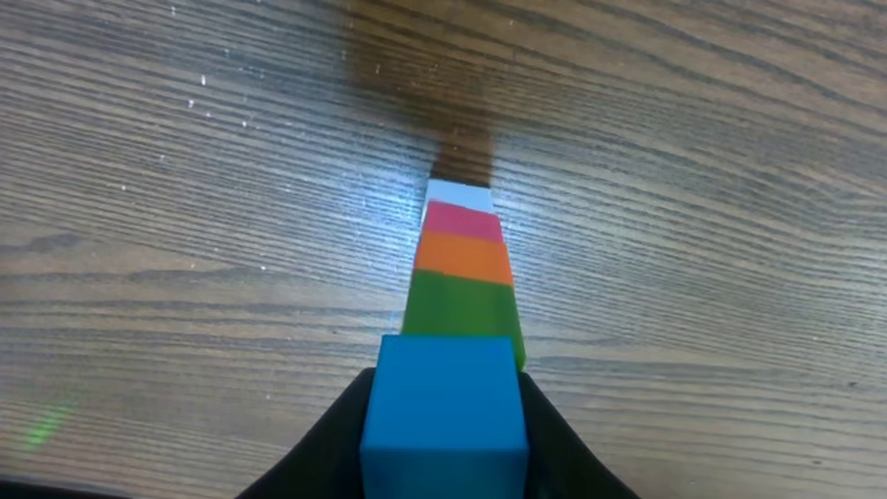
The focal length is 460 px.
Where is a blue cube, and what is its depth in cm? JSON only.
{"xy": [445, 451], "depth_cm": 6.9}
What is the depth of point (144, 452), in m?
0.271
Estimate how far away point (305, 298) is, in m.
0.212
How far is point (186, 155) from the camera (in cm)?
18.1
